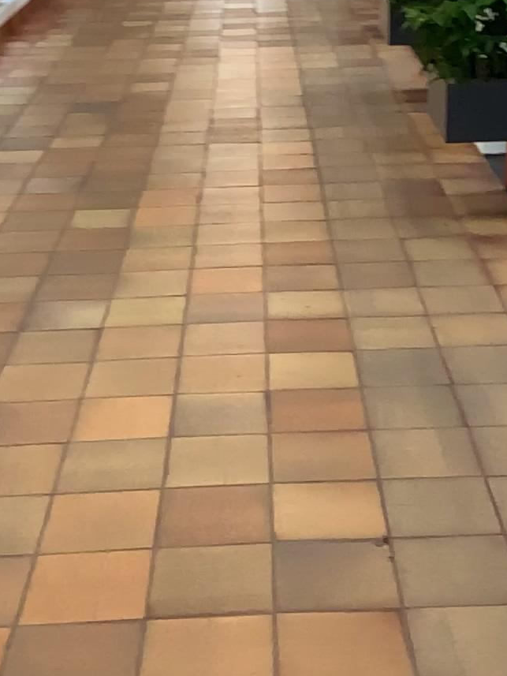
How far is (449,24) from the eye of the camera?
14.9ft

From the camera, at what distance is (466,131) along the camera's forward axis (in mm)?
4516

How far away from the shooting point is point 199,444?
314cm

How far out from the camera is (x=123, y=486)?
297 centimetres

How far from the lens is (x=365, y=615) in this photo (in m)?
2.48

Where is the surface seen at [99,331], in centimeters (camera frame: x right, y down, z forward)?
(-46, -2, 382)

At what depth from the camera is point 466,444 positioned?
3.09m

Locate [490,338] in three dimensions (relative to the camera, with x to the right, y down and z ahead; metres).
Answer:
(0.69, 0.00, 3.67)

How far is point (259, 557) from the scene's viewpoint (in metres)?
2.68

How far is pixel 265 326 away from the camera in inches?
149

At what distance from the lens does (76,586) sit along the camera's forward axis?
8.59 ft

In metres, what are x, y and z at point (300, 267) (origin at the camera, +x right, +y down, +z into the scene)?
(0.16, -0.24, 4.23)
